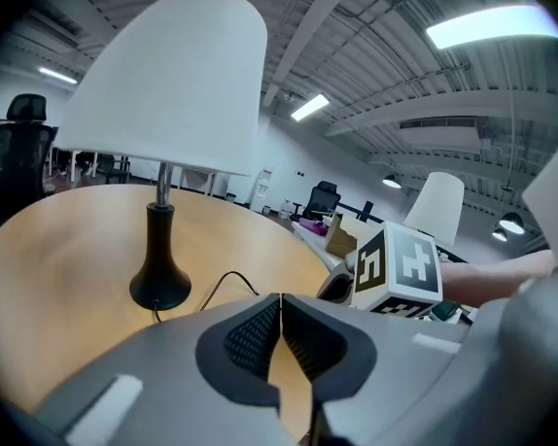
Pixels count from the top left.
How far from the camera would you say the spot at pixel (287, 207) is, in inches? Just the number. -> 157.1
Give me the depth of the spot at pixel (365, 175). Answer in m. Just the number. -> 4.531
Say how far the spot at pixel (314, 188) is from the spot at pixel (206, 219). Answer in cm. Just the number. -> 229.1
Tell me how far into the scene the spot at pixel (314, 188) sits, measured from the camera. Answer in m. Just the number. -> 2.538
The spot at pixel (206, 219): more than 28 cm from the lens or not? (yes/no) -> yes
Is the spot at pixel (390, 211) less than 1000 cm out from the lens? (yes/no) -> yes
